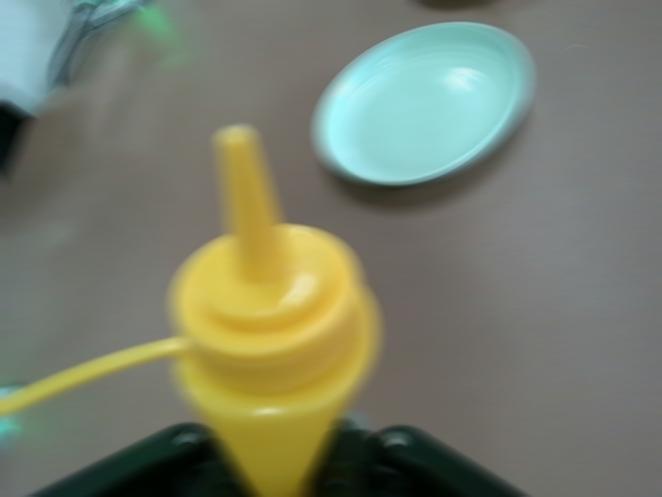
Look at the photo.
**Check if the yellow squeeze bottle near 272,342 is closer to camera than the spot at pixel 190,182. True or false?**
true

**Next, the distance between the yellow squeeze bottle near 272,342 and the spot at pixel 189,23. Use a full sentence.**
The distance from the yellow squeeze bottle near 272,342 to the spot at pixel 189,23 is 84.0 centimetres.

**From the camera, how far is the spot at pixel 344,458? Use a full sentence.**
The picture puts the spot at pixel 344,458 at a depth of 9.9 centimetres.

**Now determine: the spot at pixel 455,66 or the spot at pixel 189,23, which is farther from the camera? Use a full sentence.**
Comparing the spot at pixel 455,66 with the spot at pixel 189,23, the object at greater depth is the spot at pixel 189,23.

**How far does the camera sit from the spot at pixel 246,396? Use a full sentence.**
Measured from the camera, the spot at pixel 246,396 is 8.8 centimetres away.

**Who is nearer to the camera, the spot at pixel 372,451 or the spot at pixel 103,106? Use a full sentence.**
The nearer to the camera, of the spot at pixel 372,451 and the spot at pixel 103,106, is the spot at pixel 372,451.

